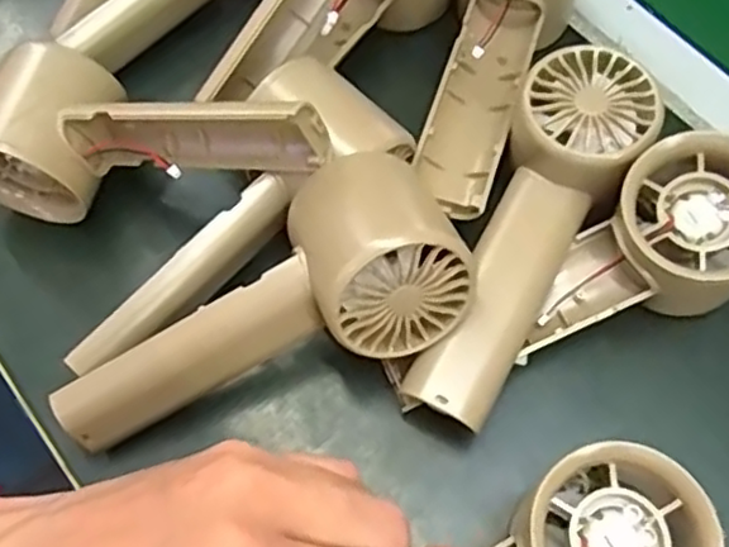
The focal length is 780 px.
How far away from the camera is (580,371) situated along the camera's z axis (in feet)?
1.03

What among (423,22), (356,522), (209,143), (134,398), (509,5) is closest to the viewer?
(356,522)

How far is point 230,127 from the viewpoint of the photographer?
30.0 cm

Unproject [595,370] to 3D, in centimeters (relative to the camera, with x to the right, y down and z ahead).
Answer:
(9.4, 3.9, 31.4)

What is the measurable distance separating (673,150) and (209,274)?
181mm

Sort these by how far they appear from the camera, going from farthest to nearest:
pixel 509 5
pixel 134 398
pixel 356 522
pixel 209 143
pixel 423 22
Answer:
1. pixel 423 22
2. pixel 509 5
3. pixel 209 143
4. pixel 134 398
5. pixel 356 522

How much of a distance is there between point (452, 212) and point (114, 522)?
0.17 m

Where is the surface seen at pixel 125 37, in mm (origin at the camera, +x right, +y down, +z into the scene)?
(-110, -109, 357)

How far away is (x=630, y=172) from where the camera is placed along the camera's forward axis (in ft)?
0.93

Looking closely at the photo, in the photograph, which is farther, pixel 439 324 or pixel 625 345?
pixel 625 345

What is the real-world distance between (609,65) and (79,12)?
0.756 feet

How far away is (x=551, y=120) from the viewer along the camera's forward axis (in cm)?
29.6

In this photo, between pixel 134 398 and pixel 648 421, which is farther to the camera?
pixel 648 421

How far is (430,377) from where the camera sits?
28.1 centimetres

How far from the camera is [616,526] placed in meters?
0.25

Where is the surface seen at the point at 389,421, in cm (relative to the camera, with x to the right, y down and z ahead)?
(1.0, 5.9, 31.1)

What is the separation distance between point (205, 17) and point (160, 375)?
19.7 cm

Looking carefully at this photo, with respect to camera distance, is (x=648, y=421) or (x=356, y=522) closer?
(x=356, y=522)

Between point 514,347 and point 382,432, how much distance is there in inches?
2.46

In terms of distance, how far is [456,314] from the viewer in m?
0.28

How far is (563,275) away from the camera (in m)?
0.31

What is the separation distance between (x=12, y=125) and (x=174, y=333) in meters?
0.11

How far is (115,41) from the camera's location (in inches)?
13.96
